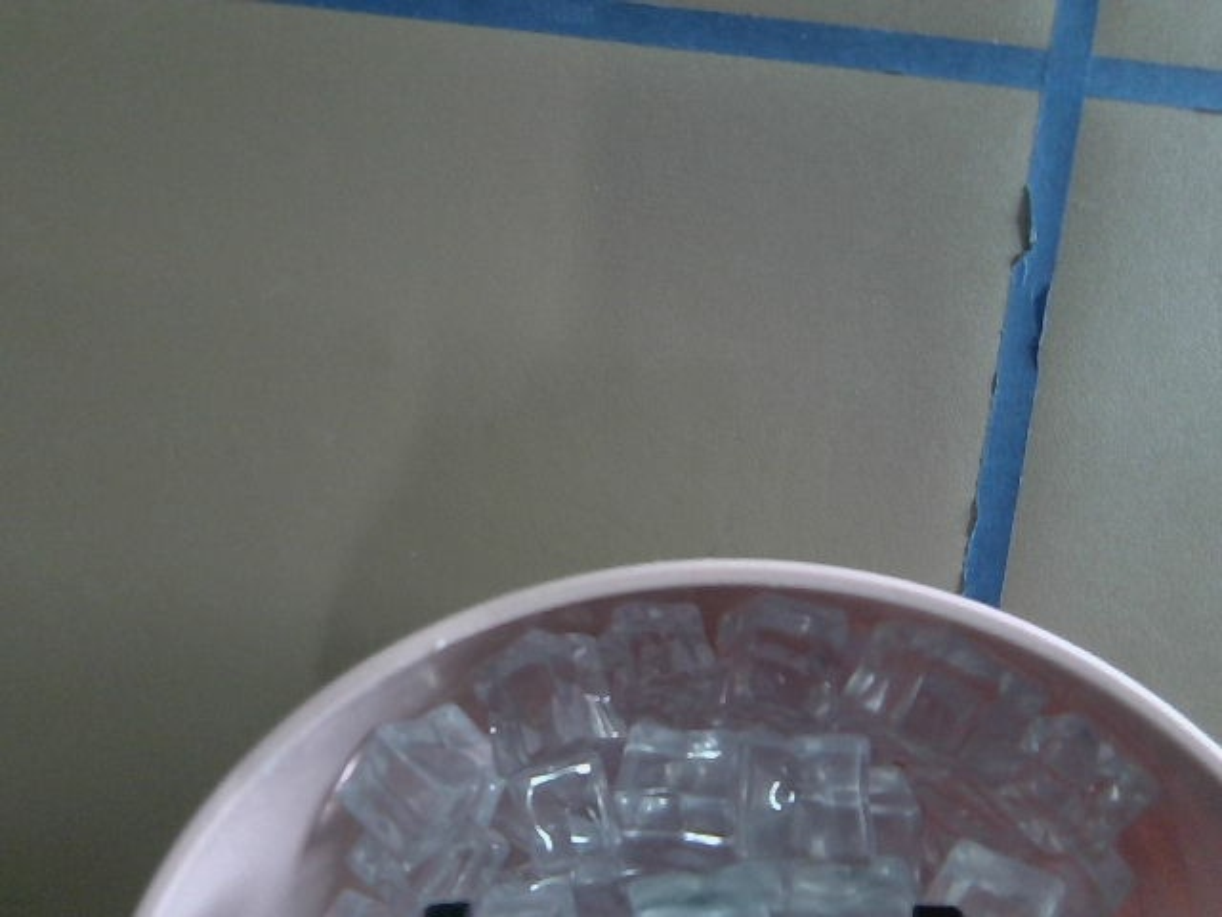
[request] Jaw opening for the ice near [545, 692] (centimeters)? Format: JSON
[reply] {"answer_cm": 2.4}
